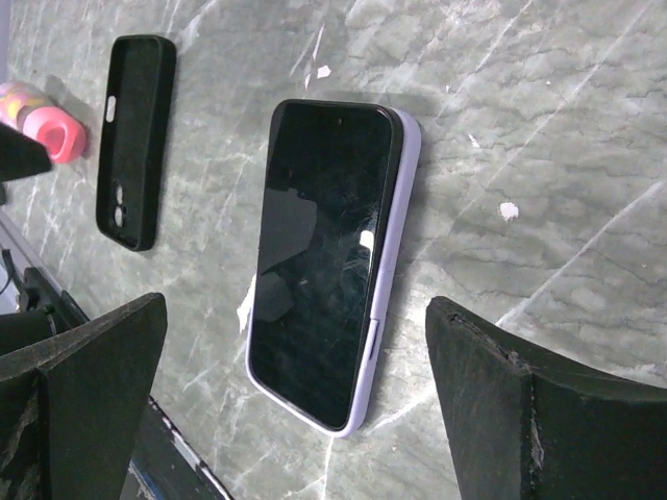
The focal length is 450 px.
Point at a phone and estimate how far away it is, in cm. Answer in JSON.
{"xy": [343, 145], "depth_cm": 19.1}
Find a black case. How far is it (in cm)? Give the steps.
Position in the image: (144, 52)
Edge pixels: (122, 243), (145, 35)
Apparent span = √((145 - 122)² + (243 - 35)²) = 209 px
Real span ≈ 15.5 cm
Depth = focal length × real span / apparent span = 450 × 15.5 / 209 = 33.4 cm
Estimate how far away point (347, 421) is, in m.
0.204
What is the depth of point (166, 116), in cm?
31.0
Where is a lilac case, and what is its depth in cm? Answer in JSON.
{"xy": [411, 150], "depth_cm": 17.9}
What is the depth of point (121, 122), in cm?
34.8
